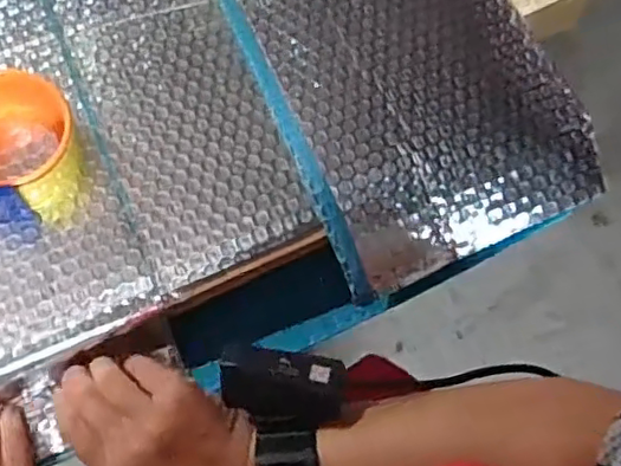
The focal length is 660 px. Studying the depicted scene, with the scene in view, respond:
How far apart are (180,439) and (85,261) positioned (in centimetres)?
13.0

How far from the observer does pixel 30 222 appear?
1.409 feet

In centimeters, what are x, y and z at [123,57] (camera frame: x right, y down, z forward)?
(-14.1, -13.2, 47.1)

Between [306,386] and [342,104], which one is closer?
[306,386]

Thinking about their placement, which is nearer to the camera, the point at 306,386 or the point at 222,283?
the point at 306,386

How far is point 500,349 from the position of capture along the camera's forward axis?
1.376 m

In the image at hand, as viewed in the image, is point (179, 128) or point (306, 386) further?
point (179, 128)

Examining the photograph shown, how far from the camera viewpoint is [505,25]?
0.526 metres

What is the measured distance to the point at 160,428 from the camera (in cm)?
39.4

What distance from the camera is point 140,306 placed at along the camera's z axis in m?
0.436

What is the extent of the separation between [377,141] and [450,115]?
6.0 cm

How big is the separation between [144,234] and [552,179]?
0.295 metres

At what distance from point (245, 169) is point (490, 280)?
1054 millimetres

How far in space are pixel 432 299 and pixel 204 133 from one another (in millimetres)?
1055

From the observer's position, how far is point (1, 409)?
1.418ft

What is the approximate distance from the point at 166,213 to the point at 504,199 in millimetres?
242

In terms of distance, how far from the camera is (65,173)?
1.431 feet

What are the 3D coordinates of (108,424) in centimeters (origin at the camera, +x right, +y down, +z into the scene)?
(-12.3, 11.3, 39.9)

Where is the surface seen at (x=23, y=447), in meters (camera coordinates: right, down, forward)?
(-0.177, 0.131, 0.402)

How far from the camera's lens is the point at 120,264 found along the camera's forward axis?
17.19 inches

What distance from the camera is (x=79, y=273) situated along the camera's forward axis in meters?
0.430
